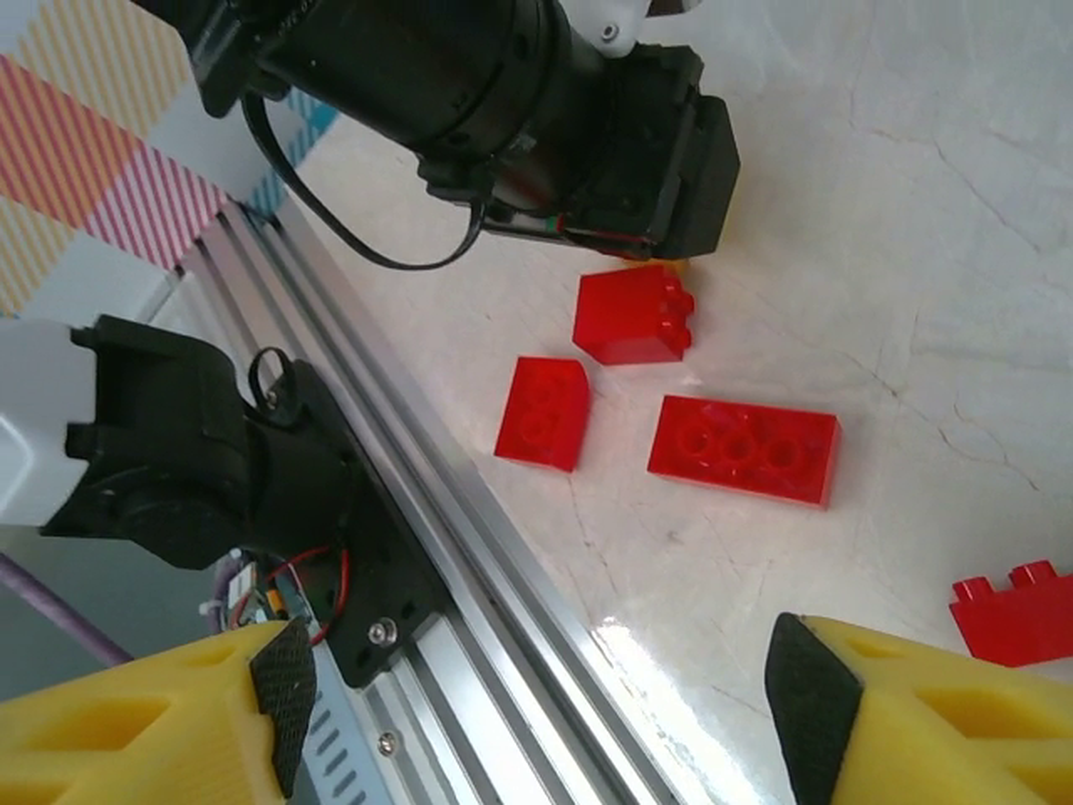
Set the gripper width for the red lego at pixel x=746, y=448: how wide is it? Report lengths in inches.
Something like 1.2 in.
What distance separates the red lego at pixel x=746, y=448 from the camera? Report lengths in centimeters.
Looks like 23.8 cm.
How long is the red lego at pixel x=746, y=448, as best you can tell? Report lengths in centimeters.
Looks like 6.4 cm.
